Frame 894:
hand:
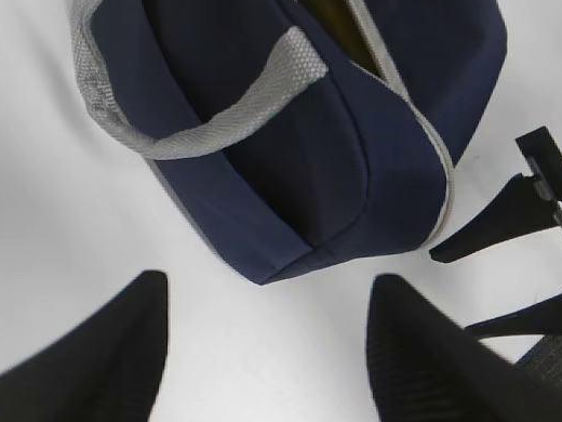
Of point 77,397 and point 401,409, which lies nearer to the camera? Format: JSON {"result": "point 77,397"}
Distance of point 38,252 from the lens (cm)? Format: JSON {"result_cm": 26.8}
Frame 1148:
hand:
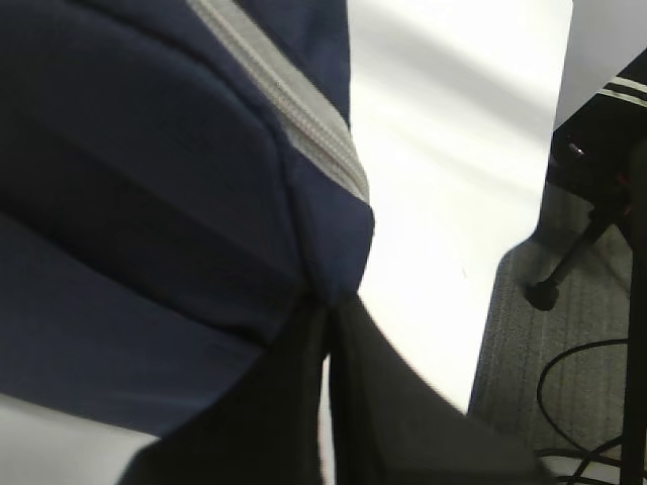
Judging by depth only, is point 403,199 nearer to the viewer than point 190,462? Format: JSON {"result": false}
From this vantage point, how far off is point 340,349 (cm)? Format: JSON {"result_cm": 9.7}
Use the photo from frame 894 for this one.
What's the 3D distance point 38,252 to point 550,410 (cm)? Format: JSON {"result_cm": 25.3}
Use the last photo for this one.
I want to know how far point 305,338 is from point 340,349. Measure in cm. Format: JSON {"result_cm": 0.8}
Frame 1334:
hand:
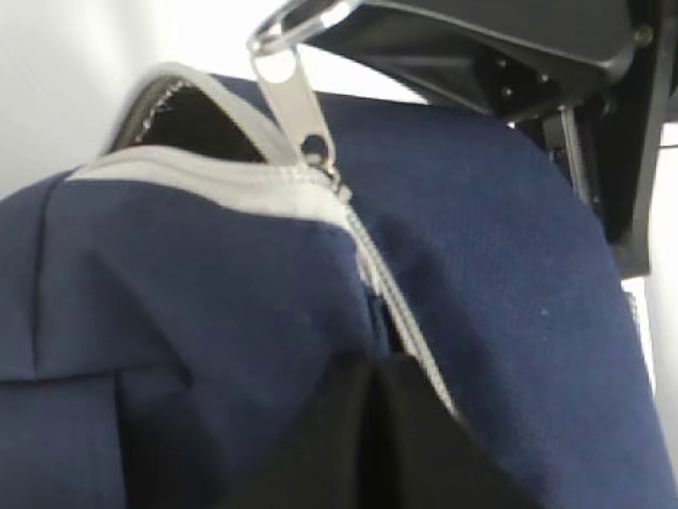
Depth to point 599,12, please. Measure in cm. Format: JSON {"result_cm": 16.3}
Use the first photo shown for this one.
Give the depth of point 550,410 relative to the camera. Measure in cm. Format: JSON {"result_cm": 7.0}
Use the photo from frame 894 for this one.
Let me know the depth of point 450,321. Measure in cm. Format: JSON {"result_cm": 9.8}
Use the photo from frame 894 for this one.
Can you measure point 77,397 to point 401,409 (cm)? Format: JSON {"result_cm": 6.0}
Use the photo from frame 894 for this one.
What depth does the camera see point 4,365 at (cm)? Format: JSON {"result_cm": 25.9}
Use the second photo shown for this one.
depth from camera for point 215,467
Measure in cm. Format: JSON {"result_cm": 5.3}
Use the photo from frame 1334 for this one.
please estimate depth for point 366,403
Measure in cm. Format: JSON {"result_cm": 10.3}
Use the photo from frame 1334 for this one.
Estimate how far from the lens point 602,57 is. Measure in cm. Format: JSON {"result_cm": 16.2}
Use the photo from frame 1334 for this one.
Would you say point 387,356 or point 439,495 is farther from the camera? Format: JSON {"result": "point 387,356"}
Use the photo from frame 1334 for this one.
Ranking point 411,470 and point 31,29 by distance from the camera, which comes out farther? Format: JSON {"result": "point 31,29"}
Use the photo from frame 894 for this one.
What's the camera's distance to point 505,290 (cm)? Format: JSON {"result_cm": 35.1}
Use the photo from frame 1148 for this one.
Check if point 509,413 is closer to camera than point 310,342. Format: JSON {"result": false}
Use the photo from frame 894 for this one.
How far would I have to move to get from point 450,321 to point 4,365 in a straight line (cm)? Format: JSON {"result_cm": 23.6}
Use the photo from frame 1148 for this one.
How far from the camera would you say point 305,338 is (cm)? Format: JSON {"result_cm": 9.3}
